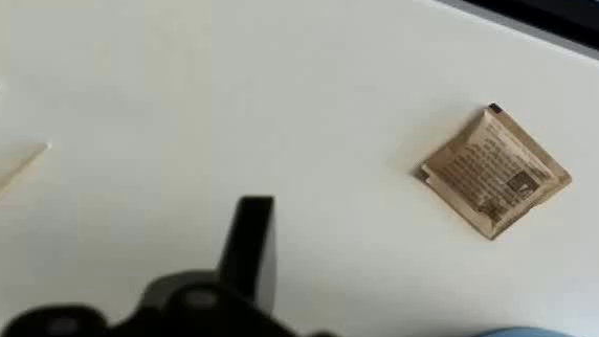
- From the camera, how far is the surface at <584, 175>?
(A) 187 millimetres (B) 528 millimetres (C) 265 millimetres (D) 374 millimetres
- (D)
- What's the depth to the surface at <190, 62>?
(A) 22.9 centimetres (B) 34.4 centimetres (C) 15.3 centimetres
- (B)
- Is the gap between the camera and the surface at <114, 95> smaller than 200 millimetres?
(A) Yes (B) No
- (B)
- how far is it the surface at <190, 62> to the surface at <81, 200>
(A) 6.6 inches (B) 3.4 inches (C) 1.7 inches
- (B)
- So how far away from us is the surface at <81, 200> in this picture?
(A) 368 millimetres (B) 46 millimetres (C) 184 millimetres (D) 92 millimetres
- (A)
